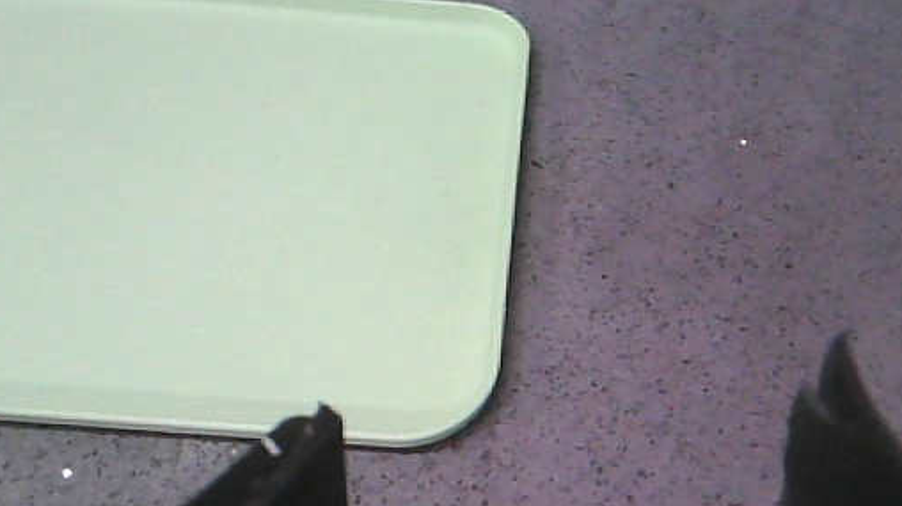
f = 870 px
**What's the approach distance from the fingertips to the tray @ <247, 183>? Report lengths in centimetres. Roughly is fine.**
28 centimetres.

**How far to the side of the end effector does the tray @ <247, 183> lie? Report lengths in centimetres. Roughly is fine.**
About 14 centimetres left.

